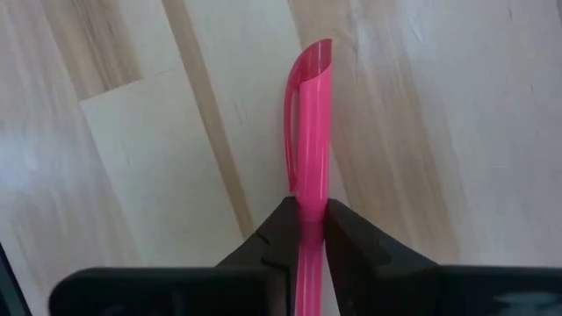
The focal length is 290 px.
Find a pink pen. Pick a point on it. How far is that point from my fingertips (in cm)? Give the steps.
Where the fingertips would meet: at (309, 208), depth ≈ 10.9 cm
Pink pen: at (311, 70), depth ≈ 9.3 cm
Ahead = object depth - fingertip depth = 9.3 - 10.9 = -1.6 cm
Right of the fingertips ≈ -0.1 cm
Down from the fingertips ≈ -4.8 cm
Distance = √(ahead² + right² + down²) = √((-1.6)² + (-0.1)² + (-4.8)²) = 5.1 cm
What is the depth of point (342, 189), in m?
0.10
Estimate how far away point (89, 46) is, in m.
0.09
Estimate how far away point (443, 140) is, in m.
0.10
